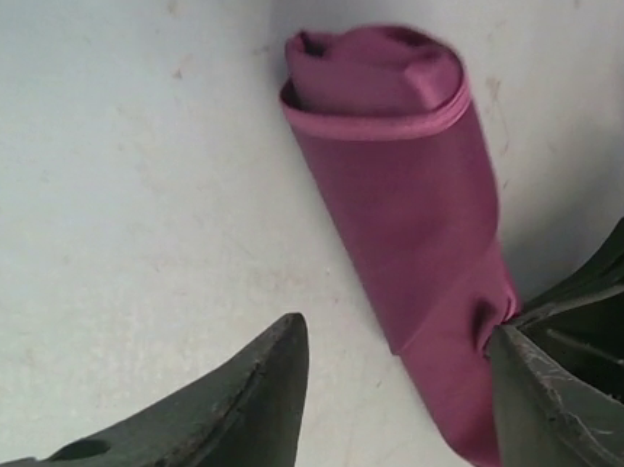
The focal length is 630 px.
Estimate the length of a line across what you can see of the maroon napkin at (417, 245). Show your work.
Actual size ≈ 6.6 cm
Opposite edges: (358, 272), (497, 210)
Size in the image = √((497 - 358)² + (272 - 210)²) = 152 px
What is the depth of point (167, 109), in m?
0.222
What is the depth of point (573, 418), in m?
0.088
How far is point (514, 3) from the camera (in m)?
0.302
